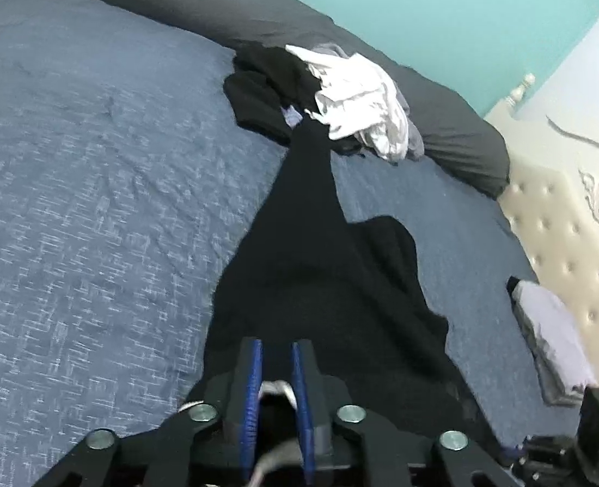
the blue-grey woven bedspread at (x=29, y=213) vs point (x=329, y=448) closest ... point (x=329, y=448)
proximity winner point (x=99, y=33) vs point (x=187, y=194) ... point (x=187, y=194)
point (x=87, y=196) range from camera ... 11.3 inches
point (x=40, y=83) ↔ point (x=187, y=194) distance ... 11.4 inches
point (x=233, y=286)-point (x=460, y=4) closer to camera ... point (x=233, y=286)
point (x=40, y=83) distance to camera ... 12.9 inches
